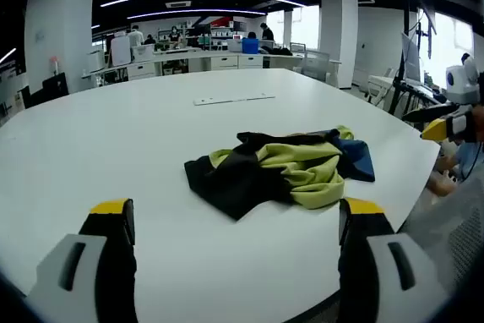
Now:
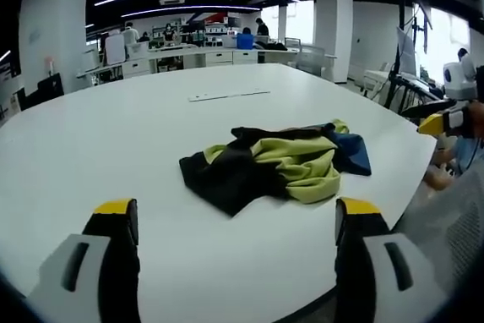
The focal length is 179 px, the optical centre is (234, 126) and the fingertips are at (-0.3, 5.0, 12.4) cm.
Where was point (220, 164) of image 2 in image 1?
[226, 168]
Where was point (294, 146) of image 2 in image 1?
[299, 152]
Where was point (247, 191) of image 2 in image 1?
[252, 196]
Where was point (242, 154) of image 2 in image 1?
[247, 159]
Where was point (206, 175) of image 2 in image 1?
[211, 179]
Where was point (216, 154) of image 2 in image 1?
[222, 158]
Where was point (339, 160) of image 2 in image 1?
[344, 166]
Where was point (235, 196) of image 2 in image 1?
[240, 201]
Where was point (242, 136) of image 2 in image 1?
[247, 141]
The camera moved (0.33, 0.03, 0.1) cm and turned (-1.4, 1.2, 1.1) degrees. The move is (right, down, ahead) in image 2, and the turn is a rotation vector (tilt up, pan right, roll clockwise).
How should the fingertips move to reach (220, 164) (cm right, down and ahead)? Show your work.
Match in image 1: (226, 168)
Lens distortion: small
Corrected for the turn = (226, 168) rotated by (1.4, -1.2, -1.1) degrees = (223, 164)
Disparity in x = 223 - 220 = 3 px, too small to triangulate
Estimated depth ≈ 24.2 cm
Right of the camera = (x - centre x) × depth / focal length = (220 - 234) × 24.2 / 179 = -1.9 cm
Down from the camera = (y - centre y) × depth / focal length = (164 - 126) × 24.2 / 179 = 5.1 cm
From the fingertips = (right, down, depth) - fingertips = (-1.9, 5.1, 24.2) - (-0.3, 5.0, 12.4) = (-1.6, 0.1, 11.8) cm
Would closing now pinch that exact spot? no
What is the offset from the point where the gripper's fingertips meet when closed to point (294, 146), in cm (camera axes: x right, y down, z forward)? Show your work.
Match in image 1: (299, 152)
Lens distortion: small
Corrected for the turn = (299, 152) rotated by (1.4, -1.2, -1.1) degrees = (295, 146)
Disparity in x = 295 - 294 = 1 px, too small to triangulate
Estimated depth ≈ 26.2 cm
Right of the camera ≈ 9.2 cm
Down from the camera ≈ 3.1 cm
From the fingertips = (right, down, depth) - fingertips = (9.2, 3.1, 26.2) - (-0.3, 5.0, 12.4) = (9.5, -1.9, 13.8) cm
Would closing now pinch that exact spot? no
